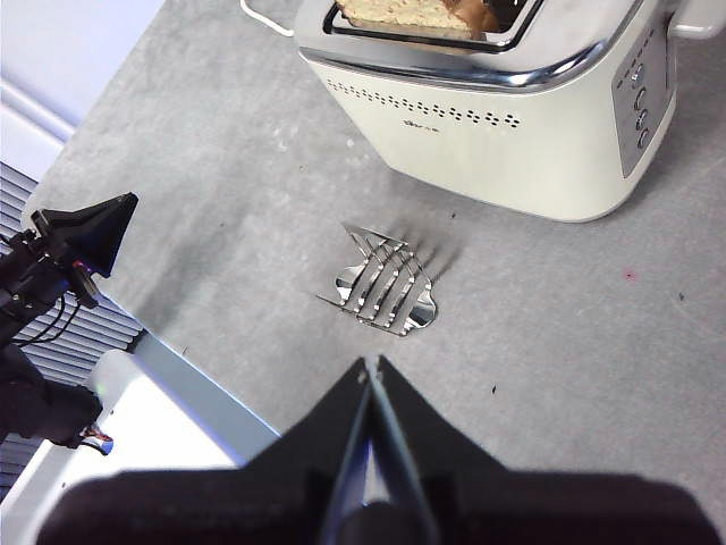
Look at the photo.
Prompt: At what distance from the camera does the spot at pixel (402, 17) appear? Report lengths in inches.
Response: 13.2

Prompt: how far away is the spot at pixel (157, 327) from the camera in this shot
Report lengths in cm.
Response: 61.8

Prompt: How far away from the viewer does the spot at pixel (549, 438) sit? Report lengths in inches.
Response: 14.7

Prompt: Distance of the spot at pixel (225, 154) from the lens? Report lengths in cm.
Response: 69.1

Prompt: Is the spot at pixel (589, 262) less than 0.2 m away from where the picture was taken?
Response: No

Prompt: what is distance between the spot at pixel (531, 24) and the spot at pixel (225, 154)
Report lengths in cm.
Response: 49.4

